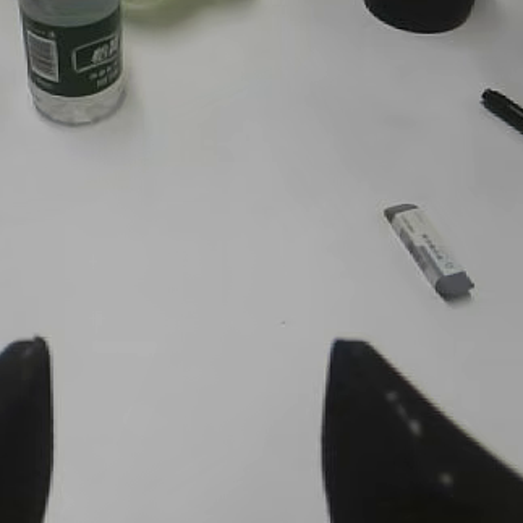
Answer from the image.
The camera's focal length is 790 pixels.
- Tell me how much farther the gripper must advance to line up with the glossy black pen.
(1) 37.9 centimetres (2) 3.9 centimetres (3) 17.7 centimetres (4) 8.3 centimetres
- 1
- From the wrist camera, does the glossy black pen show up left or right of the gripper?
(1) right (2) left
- 1
